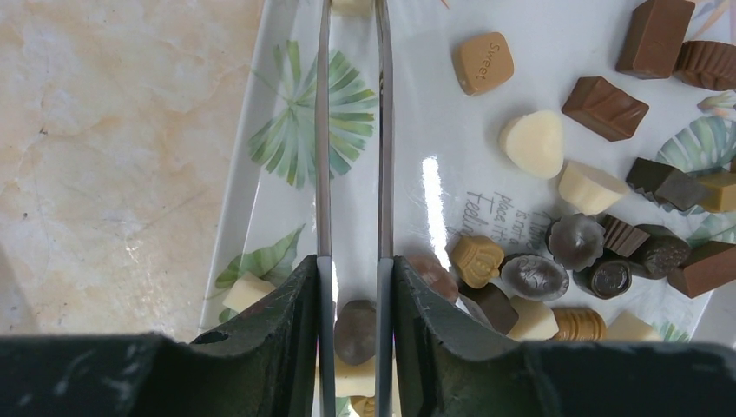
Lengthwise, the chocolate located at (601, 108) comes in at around 3.6cm.
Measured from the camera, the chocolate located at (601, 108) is 18.6cm away.
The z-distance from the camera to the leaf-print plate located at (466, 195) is 20.5cm.
